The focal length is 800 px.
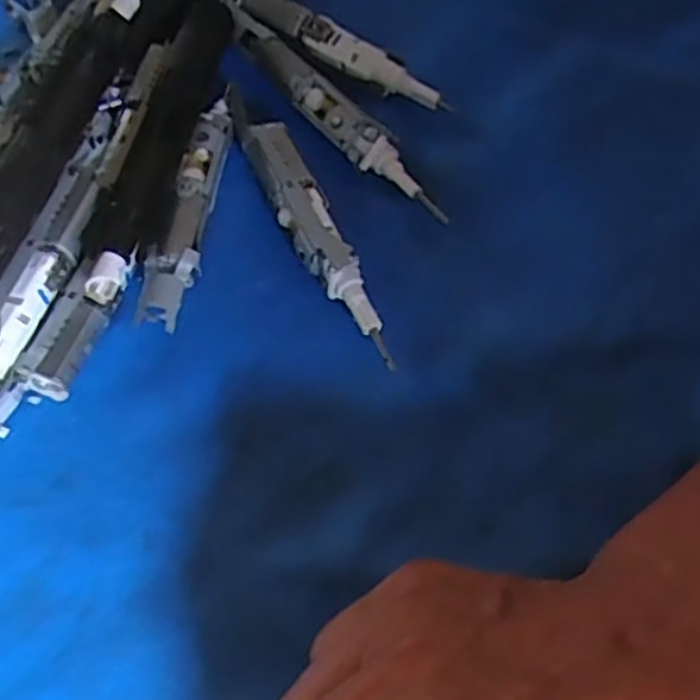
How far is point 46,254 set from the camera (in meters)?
0.30

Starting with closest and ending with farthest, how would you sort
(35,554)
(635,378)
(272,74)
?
(35,554) → (635,378) → (272,74)

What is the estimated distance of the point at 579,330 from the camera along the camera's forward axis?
30.8 cm

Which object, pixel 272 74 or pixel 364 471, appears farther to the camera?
pixel 272 74

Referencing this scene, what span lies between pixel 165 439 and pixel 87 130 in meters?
0.14

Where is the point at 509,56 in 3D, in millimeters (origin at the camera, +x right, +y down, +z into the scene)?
(73, -135, 371)

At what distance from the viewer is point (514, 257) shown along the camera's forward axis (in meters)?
0.32

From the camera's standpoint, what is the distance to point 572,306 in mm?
312

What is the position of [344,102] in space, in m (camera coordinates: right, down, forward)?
(-0.002, -0.103, 0.338)

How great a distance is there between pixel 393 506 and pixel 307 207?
0.397 ft

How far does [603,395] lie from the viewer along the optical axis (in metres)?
0.30

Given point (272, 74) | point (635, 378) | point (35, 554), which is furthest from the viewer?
point (272, 74)

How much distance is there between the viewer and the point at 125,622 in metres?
0.26

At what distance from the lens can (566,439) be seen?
28.6cm

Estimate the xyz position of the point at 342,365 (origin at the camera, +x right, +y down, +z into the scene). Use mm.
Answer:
(-3, 6, 297)

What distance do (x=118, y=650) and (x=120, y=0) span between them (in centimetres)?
26.5

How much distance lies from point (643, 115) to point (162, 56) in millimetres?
211

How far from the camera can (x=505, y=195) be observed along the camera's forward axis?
1.096 ft

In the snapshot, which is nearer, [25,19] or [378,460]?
[378,460]

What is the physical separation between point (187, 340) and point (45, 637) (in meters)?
0.12

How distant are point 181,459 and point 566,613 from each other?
14.3cm

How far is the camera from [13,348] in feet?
0.93
